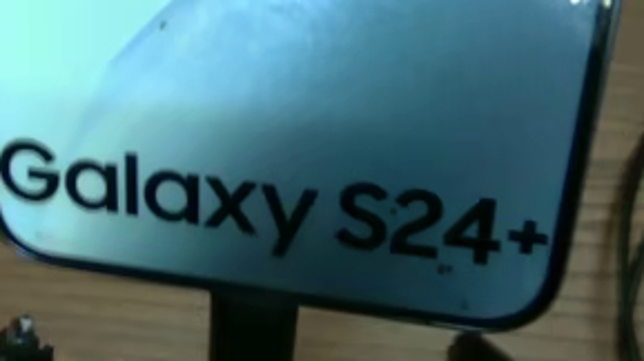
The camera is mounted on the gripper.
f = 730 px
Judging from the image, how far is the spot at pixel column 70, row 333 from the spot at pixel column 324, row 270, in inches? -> 9.4 inches
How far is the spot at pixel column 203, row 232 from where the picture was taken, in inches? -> 3.5 inches
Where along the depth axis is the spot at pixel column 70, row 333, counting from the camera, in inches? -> 11.7 inches
